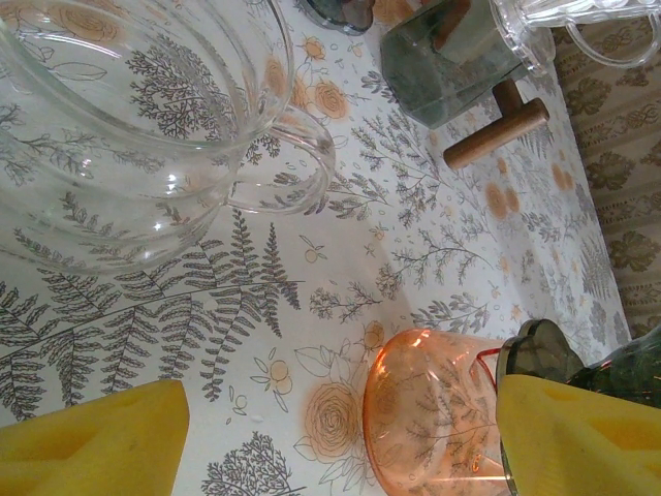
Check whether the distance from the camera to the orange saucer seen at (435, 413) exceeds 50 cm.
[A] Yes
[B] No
B
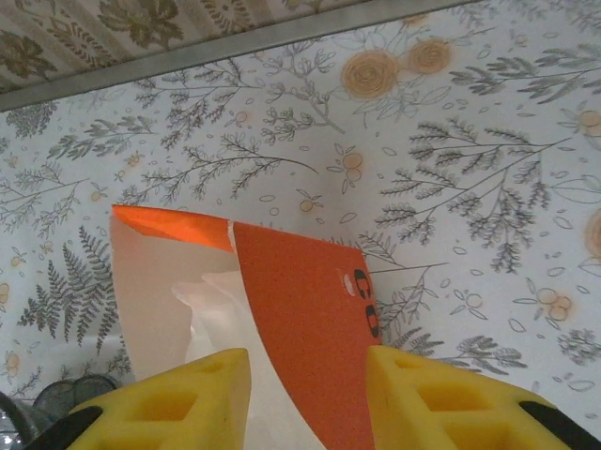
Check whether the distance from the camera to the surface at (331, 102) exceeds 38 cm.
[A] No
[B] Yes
A
